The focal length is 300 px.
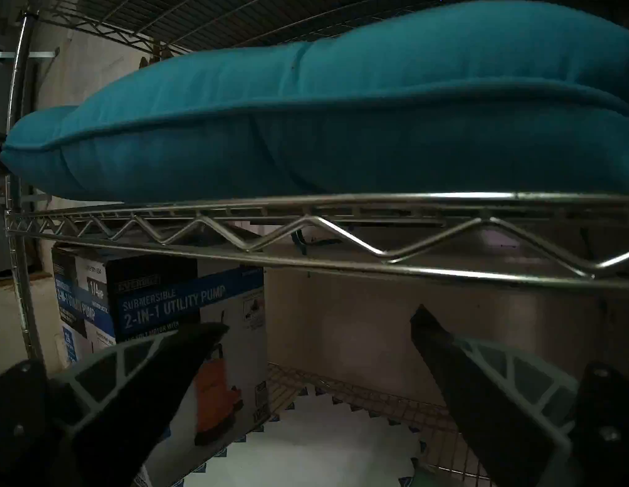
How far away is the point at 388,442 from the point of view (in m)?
0.392

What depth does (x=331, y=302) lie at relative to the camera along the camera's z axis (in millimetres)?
679

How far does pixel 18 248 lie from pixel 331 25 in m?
0.668

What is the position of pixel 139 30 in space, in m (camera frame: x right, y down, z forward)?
(-0.341, -0.417, 0.512)

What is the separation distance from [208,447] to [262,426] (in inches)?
3.34

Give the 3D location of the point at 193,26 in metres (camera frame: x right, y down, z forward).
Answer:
(-0.232, -0.421, 0.525)

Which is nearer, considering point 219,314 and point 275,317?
point 219,314

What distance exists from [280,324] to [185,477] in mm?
438

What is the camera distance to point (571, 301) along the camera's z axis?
456 millimetres

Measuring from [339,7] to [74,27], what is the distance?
1.570 ft

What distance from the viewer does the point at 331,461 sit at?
1.198 feet

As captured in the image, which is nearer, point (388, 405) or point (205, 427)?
point (205, 427)

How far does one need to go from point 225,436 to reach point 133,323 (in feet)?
0.822

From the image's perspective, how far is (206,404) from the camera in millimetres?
399

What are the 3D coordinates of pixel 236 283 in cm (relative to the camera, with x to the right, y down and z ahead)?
(-11.4, 5.8, 43.4)

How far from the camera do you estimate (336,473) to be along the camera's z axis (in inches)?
13.59

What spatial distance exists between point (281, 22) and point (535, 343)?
0.762 metres

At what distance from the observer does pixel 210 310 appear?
39.7cm

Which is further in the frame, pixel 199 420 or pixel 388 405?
pixel 388 405

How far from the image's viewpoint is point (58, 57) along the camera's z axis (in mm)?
1372

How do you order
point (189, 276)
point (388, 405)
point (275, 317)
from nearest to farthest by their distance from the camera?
point (189, 276), point (388, 405), point (275, 317)

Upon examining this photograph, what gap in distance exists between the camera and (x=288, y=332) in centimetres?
74.5

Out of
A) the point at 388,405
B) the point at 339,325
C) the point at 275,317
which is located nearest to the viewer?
the point at 388,405
